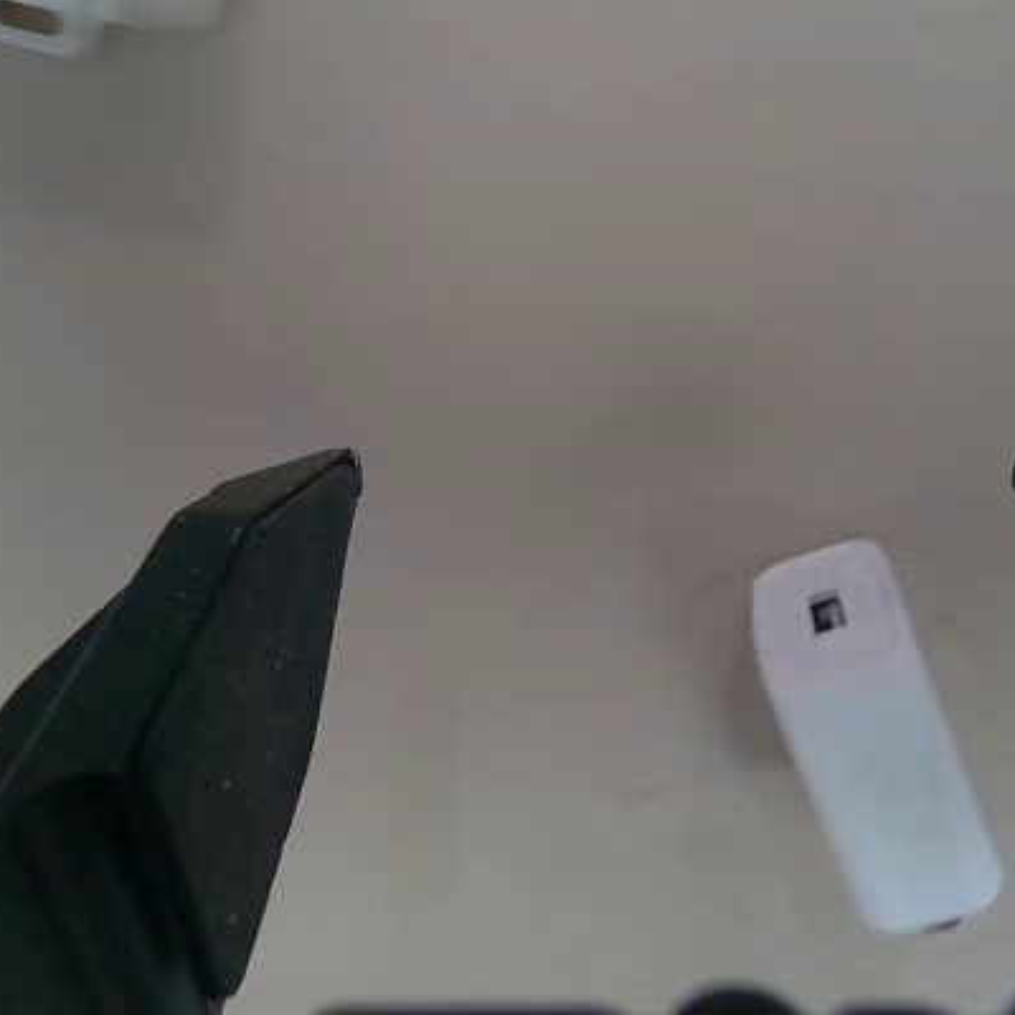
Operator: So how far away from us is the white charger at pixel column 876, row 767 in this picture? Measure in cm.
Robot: 15.0 cm.
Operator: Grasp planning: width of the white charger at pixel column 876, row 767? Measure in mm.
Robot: 23 mm.
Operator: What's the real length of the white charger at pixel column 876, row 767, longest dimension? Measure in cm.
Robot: 6.1 cm.
